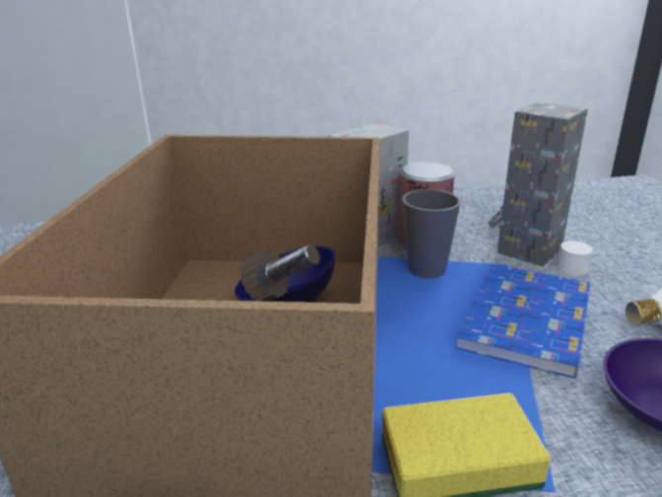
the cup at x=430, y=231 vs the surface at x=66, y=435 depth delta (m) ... 0.271
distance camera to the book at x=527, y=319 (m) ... 0.579
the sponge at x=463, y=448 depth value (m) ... 0.403
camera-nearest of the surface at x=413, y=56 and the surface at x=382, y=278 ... surface at x=382, y=278
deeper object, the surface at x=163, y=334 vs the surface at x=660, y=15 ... surface at x=660, y=15
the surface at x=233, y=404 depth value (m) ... 0.361
